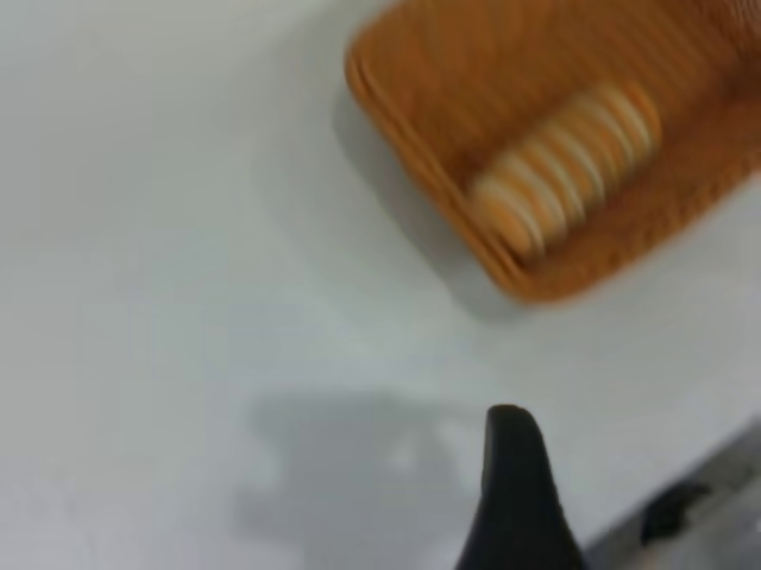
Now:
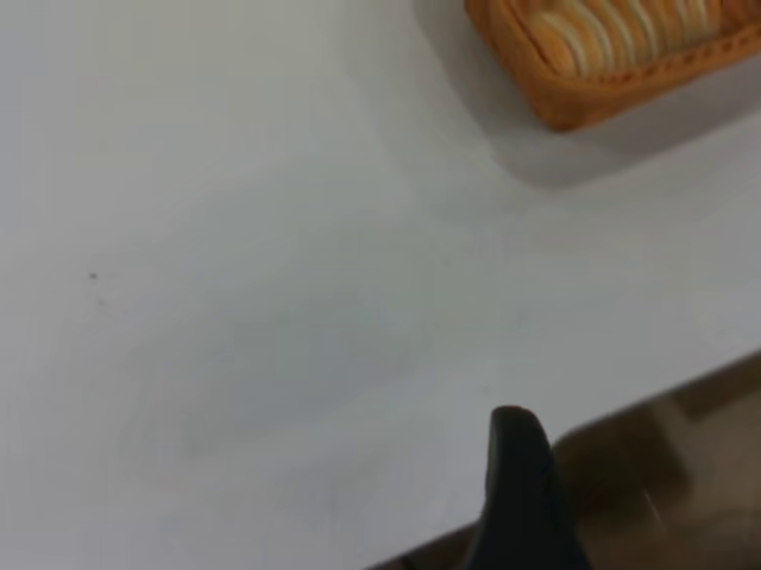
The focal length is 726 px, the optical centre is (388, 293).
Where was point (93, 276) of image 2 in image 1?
[65, 525]
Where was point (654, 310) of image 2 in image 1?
[617, 439]
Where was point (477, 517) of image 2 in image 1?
on the gripper
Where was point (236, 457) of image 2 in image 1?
out of view
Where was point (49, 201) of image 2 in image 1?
out of view
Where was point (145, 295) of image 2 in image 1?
[127, 534]
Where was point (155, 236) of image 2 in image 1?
[116, 467]
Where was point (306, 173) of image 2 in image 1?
[256, 360]
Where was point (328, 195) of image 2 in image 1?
[285, 380]
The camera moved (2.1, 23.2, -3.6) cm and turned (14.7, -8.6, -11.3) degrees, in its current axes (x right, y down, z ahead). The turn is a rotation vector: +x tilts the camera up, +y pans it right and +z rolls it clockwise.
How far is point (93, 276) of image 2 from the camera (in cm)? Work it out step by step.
Match in image 1: (65, 525)
Lens distortion: small
Corrected for the turn = (65, 525) rotated by (-14.7, 8.6, 11.3) degrees = (102, 666)
Parallax in y = 666 − 276 = 390 px
Pixels from centre = 666 − 293 = 373 px
Depth = (focal length × move down − pixels from centre × move ahead) ÷ parallax = (726 × 23.2 − 373 × (-3.6)) ÷ 390 = (16843.2 − (-1342.8)) ÷ 390 = 18186 ÷ 390 = 46.6 cm
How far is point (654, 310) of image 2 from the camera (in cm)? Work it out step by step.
Match in image 1: (617, 439)
Lens distortion: small
Corrected for the turn = (617, 439) rotated by (-14.7, 8.6, 11.3) degrees = (715, 727)
Parallax in y = 727 − 310 = 417 px
Pixels from centre = 727 − 293 = 434 px
Depth = (focal length × move down − pixels from centre × move ahead) ÷ parallax = (726 × 23.2 − 434 × (-3.6)) ÷ 417 = (16843.2 − (-1562.4)) ÷ 417 = 18405.6 ÷ 417 = 44.1 cm
